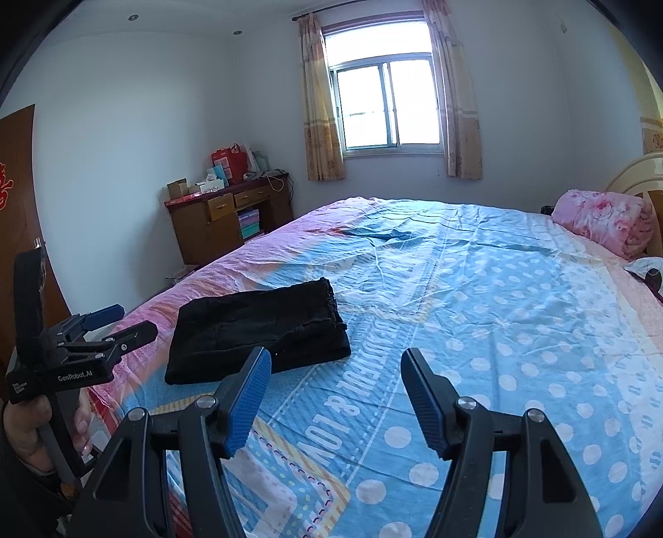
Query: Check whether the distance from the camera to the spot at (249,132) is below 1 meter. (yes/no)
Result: No.
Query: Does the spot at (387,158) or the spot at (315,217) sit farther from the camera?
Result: The spot at (387,158).
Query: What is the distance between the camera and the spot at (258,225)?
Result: The camera is 2.30 meters from the spot at (258,225).
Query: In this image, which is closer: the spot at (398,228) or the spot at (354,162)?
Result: The nearer one is the spot at (398,228).
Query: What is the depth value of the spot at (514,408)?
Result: It's about 0.23 meters away.
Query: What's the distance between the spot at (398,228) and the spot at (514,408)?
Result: Just about 0.75 meters.
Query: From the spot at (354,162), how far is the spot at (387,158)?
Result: ~0.32 meters
